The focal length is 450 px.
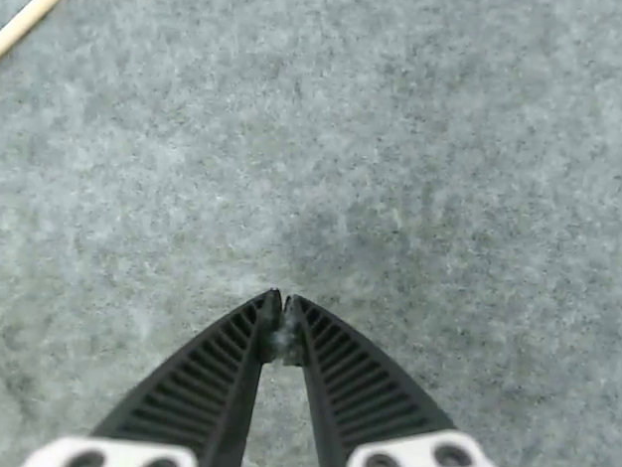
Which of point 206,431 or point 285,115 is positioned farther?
point 285,115

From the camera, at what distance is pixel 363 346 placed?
107 mm

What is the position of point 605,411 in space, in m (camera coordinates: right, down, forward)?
(0.097, 0.059, 0.146)

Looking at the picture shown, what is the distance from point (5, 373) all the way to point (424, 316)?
0.15 meters

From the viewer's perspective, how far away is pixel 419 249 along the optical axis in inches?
6.17

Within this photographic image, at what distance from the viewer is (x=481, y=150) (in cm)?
16.1

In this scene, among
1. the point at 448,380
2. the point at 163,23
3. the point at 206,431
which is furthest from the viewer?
the point at 163,23

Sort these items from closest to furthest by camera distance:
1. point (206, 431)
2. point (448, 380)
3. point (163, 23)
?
point (206, 431) < point (448, 380) < point (163, 23)

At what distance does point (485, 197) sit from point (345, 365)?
89 millimetres

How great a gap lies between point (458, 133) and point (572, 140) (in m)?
0.04

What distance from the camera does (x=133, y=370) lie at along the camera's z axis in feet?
0.51

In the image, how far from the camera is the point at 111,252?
0.16 m

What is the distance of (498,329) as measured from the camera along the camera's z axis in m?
0.15

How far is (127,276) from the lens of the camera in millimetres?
161

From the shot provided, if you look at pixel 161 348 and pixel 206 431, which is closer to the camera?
pixel 206 431

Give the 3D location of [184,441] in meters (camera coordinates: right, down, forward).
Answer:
(-0.023, 0.037, 0.080)

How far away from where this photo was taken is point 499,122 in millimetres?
162

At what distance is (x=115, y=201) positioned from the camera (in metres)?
0.17

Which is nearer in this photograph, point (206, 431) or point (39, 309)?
point (206, 431)

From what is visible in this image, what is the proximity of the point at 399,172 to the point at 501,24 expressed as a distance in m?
0.07

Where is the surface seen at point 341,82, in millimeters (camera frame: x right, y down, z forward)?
(11, -56, 168)

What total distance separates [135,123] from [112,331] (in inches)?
3.01
